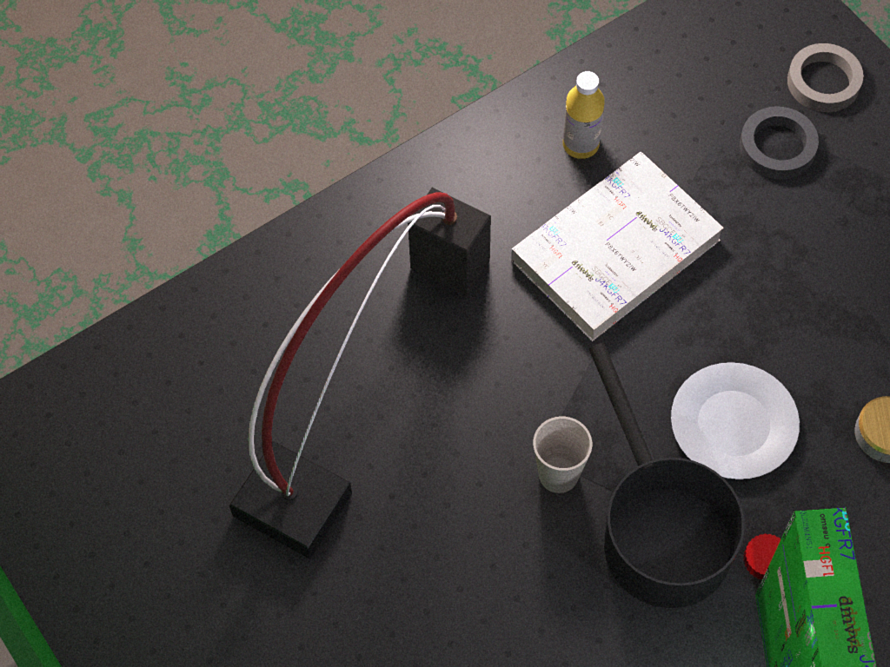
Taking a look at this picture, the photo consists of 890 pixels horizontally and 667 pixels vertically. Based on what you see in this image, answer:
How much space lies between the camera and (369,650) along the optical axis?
2174 mm

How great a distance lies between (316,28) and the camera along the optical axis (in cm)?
376.1

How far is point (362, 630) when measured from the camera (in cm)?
218.5

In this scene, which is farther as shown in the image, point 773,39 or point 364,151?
point 364,151

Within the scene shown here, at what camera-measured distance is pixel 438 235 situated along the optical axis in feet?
7.552

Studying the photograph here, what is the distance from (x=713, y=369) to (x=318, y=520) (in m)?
0.571

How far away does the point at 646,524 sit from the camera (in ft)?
7.356

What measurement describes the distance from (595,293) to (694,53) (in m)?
0.461

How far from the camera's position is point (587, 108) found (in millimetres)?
2404

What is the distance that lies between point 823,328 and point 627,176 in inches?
13.70

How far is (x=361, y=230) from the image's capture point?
2.455 m

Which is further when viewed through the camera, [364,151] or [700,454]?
[364,151]

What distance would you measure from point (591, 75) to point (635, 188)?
0.574 feet

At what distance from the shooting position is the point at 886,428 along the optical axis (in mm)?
2267

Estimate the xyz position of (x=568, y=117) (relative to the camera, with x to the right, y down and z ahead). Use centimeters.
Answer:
(17.5, -30.5, 243.7)

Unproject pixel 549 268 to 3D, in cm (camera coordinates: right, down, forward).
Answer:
(14.5, -8.9, 238.3)

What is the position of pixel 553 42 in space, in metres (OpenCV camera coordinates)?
(0.234, -0.629, 3.736)

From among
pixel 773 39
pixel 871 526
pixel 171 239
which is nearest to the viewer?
pixel 871 526

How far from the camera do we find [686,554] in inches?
87.50

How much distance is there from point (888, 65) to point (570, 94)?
20.36 inches

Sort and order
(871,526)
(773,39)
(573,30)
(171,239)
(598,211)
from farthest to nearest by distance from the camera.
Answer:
(573,30), (171,239), (773,39), (598,211), (871,526)

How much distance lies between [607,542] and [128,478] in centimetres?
63.7
